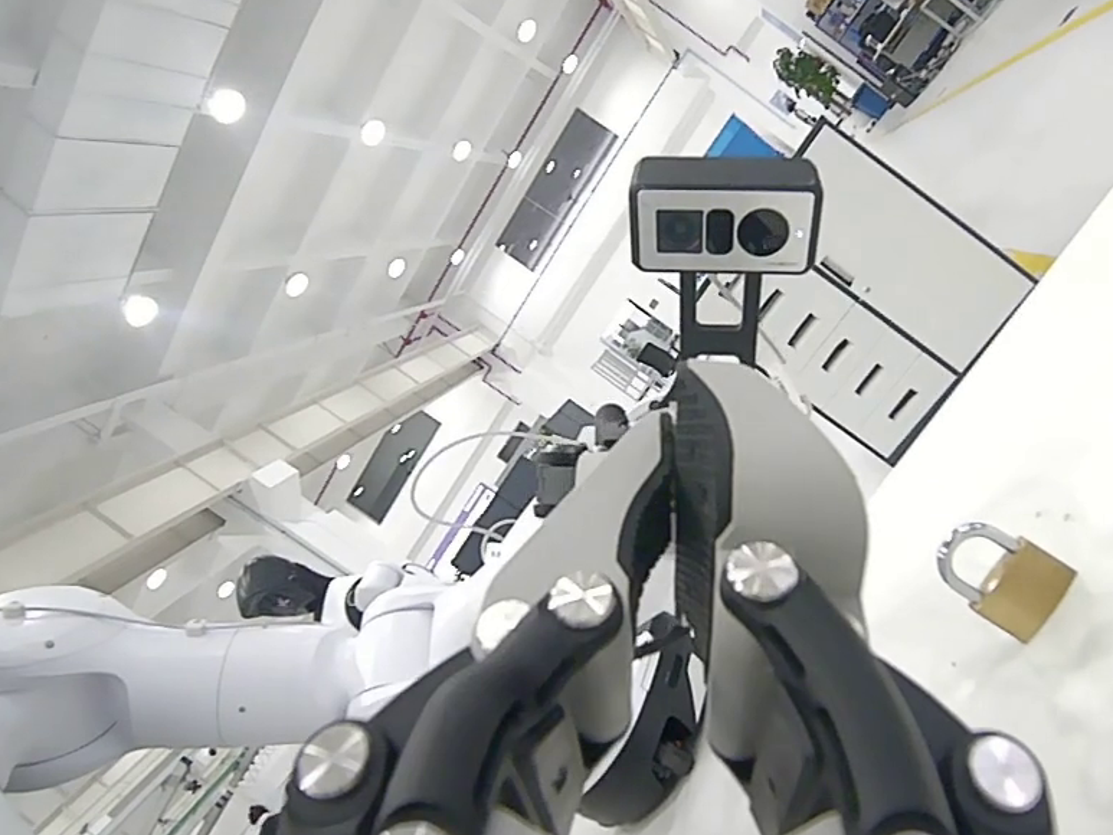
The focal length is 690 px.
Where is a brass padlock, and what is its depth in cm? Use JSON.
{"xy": [1024, 585], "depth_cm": 33.8}
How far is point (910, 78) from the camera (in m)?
6.271
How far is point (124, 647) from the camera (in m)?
0.493
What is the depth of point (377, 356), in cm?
713.8
